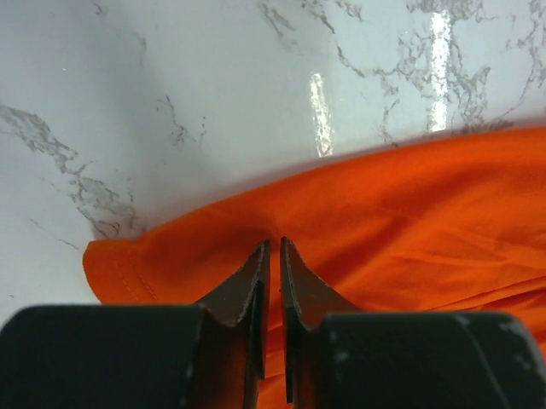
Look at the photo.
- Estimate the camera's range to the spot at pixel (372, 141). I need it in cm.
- 15cm.
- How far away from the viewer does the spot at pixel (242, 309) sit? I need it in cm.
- 8cm.
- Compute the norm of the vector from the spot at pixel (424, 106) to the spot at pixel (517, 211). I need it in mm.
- 88mm.
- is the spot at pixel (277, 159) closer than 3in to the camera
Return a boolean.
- False
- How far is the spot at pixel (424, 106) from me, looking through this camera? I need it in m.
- 0.15m.
